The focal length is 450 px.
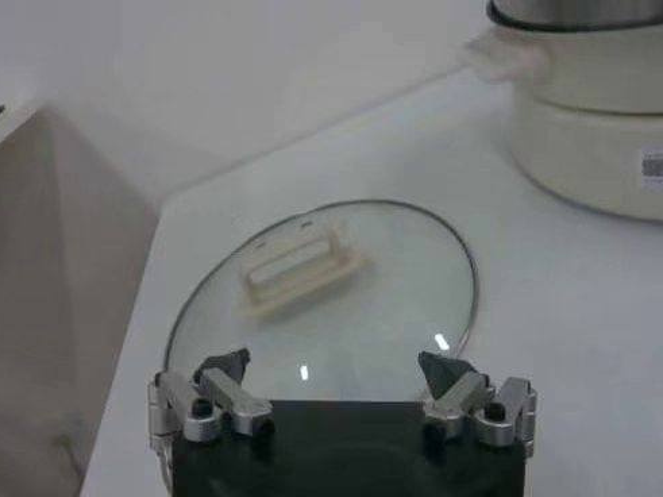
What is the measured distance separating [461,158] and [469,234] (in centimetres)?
12.6

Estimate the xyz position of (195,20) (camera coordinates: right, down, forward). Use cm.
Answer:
(-17.8, -29.5, 57.1)

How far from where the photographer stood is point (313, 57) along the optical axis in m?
0.621

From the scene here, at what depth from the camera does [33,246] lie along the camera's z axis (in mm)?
707

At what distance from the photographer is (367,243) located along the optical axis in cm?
42.6

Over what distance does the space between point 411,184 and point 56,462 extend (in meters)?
1.084

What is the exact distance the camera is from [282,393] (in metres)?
0.331

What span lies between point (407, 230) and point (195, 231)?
29.2 cm

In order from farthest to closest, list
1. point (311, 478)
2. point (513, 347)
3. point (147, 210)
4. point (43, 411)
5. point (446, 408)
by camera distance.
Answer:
point (43, 411) > point (147, 210) > point (513, 347) > point (446, 408) > point (311, 478)

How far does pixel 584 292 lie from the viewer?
12.21 inches

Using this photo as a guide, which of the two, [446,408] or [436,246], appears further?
[436,246]

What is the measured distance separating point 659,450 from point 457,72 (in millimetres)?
557

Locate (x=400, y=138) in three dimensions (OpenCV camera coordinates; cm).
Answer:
(8.7, -13.9, 56.7)

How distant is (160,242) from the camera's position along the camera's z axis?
585 millimetres

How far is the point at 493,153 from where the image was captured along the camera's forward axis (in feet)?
1.544

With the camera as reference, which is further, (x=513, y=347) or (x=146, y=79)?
(x=146, y=79)

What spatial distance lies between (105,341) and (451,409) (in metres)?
0.847

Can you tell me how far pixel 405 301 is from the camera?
1.168ft

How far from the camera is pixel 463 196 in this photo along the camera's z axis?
0.434m

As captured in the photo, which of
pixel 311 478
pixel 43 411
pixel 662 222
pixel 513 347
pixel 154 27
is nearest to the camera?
pixel 311 478

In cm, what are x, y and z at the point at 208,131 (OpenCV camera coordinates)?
(-18.3, -17.3, 65.4)

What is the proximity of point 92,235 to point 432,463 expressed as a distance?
72.5cm

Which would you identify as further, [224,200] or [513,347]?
[224,200]
